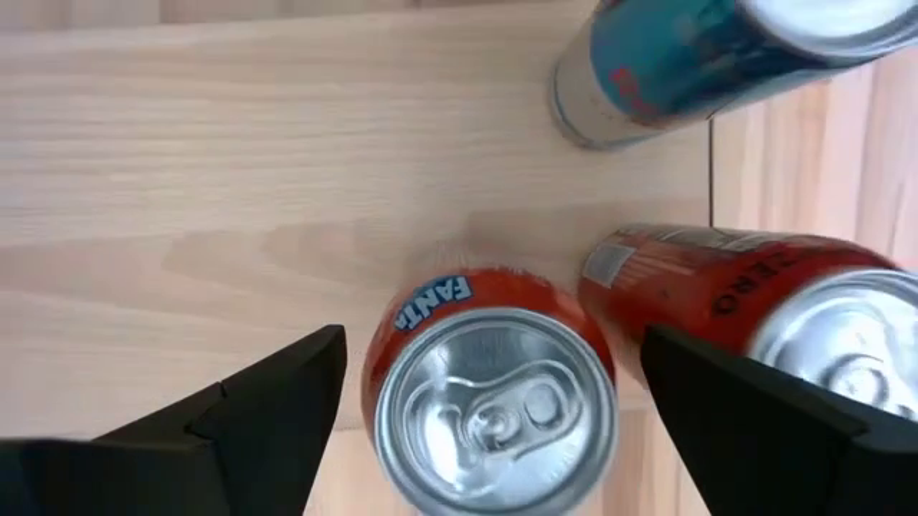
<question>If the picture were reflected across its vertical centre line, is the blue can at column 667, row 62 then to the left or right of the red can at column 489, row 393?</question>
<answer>Left.</answer>
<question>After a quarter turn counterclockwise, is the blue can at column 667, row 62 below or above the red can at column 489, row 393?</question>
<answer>Above.</answer>
